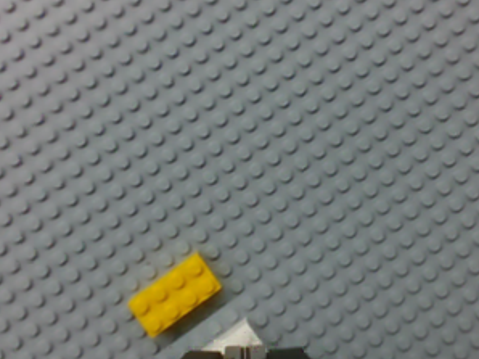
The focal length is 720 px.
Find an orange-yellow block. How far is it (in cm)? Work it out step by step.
Pixel: (190, 284)
Endpoints: (138, 321), (209, 270)
Size in pixels = √((209 - 138)² + (321 - 270)²) = 87 px
Actual size ≈ 3.2 cm
Distance = focal length · actual size / size in pixels = 720 · 3.2 / 87 = 26.5 cm
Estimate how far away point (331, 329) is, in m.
0.282
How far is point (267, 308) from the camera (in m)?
0.281
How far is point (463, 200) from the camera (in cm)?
28.4
